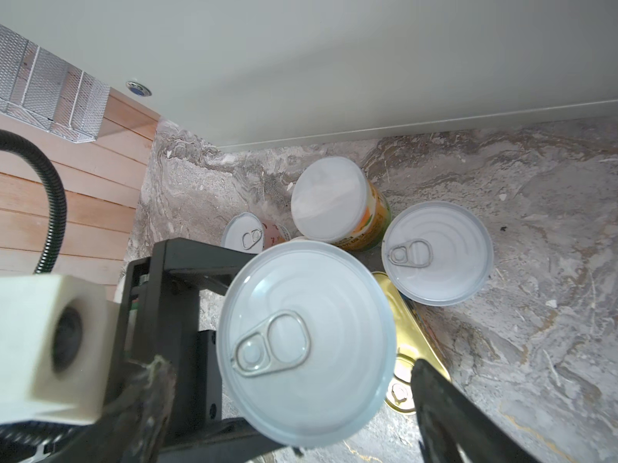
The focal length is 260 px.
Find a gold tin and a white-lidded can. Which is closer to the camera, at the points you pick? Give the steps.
Gold tin: at (417, 348), depth ≈ 20.3 cm
White-lidded can: at (306, 326), depth ≈ 11.0 cm
Compare the depths: 11.0 < 20.3
Closer to the camera: white-lidded can
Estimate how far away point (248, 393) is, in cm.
10.3
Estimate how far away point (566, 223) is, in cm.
20.2
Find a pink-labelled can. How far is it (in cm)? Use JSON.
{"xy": [252, 234], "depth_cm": 31.5}
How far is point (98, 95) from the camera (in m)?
0.534
